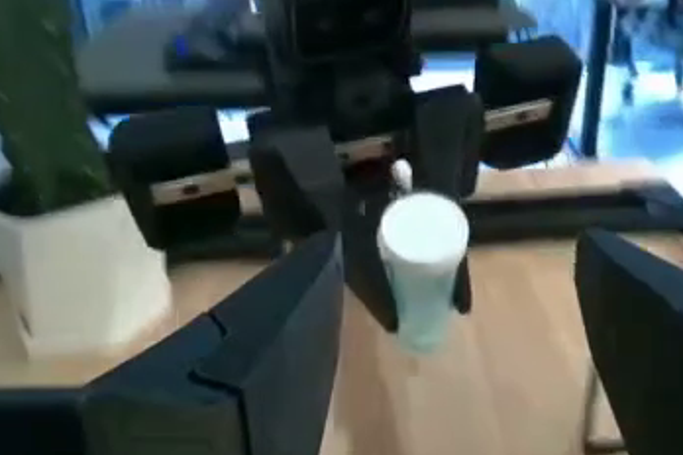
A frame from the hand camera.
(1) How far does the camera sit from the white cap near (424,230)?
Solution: About 7.3 in
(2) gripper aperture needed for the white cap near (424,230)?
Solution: About 1.0 in
